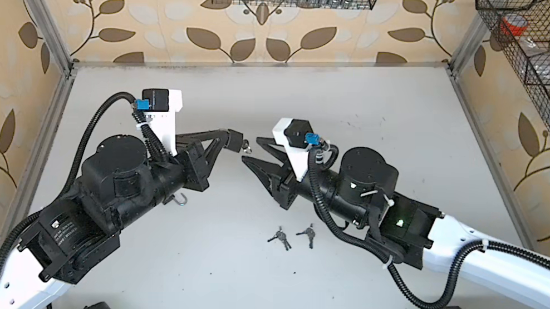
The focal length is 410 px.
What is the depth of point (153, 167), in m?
0.515
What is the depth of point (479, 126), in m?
1.148
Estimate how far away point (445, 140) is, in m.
1.064
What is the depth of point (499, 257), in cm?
47.7
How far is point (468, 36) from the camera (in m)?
1.169
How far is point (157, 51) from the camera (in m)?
1.237
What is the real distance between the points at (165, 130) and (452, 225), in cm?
39.1
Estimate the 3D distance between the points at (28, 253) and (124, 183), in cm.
12.9
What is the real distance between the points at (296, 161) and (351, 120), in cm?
54.6
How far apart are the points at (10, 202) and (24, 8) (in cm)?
49.7
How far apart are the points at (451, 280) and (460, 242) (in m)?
0.048
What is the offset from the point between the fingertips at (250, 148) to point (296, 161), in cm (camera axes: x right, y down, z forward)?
6.6, 1.3, -6.3
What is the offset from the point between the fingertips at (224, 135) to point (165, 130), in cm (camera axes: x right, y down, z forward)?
-7.7, -1.3, -8.0
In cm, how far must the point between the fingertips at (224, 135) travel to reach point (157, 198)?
15.4
